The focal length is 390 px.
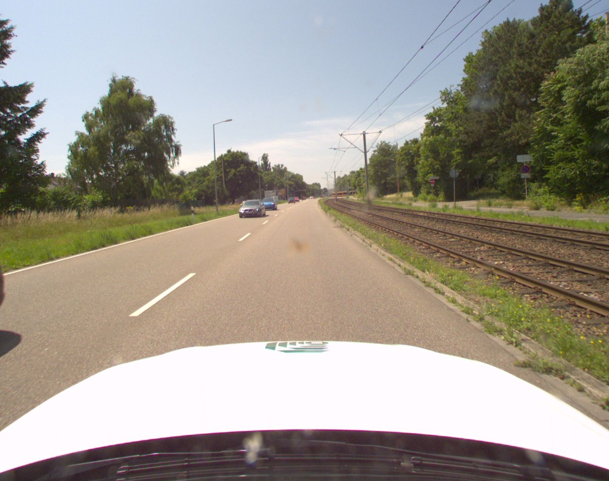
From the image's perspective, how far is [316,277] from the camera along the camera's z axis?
727cm

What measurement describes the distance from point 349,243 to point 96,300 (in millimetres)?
7930

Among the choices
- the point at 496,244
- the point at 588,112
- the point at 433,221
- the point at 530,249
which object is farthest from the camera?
the point at 588,112

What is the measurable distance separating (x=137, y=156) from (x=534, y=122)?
3548 centimetres

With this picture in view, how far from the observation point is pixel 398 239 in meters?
12.3

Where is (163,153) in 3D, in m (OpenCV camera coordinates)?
(-13.50, -8.20, 35.68)

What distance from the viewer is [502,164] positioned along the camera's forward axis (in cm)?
3293

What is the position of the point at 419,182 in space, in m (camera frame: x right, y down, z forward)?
(17.61, -8.96, 59.44)

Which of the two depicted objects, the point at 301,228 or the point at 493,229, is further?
the point at 301,228

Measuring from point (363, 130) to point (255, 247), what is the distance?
2701cm

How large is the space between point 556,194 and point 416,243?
68.0 feet

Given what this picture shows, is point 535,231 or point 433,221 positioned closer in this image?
point 535,231

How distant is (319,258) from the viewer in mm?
9570

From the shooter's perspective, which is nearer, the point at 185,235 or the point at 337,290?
the point at 337,290

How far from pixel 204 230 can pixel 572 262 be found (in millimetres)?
14616

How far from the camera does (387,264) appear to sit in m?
8.56

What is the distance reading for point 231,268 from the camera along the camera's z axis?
8.35 metres

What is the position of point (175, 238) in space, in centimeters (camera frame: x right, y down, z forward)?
(-503, -9, 1498)

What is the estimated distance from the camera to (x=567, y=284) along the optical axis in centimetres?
649

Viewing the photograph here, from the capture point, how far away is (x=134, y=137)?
34251 millimetres

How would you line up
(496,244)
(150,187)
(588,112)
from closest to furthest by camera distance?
(496,244) < (588,112) < (150,187)

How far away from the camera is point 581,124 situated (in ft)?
70.1

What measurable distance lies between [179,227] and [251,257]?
480 inches
